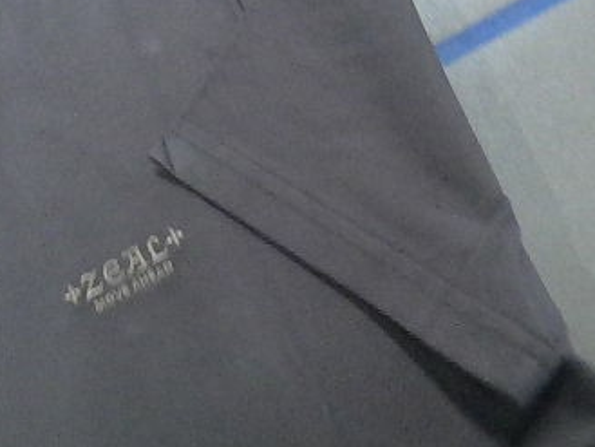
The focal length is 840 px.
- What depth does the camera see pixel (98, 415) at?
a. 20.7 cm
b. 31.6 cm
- b. 31.6 cm
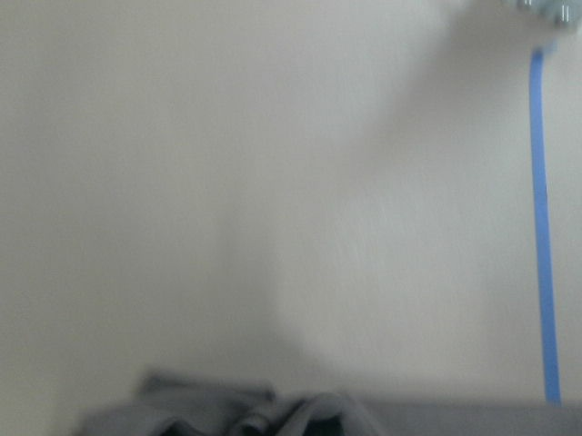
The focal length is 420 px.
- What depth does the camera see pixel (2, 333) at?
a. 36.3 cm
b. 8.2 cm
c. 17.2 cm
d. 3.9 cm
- c. 17.2 cm
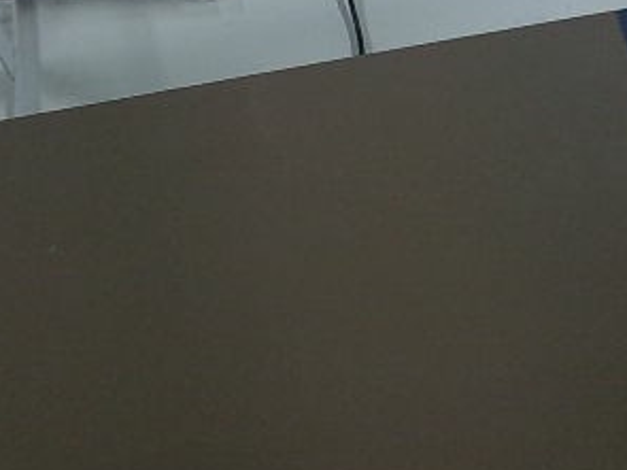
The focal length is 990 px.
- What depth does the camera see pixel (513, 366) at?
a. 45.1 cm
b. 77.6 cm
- a. 45.1 cm
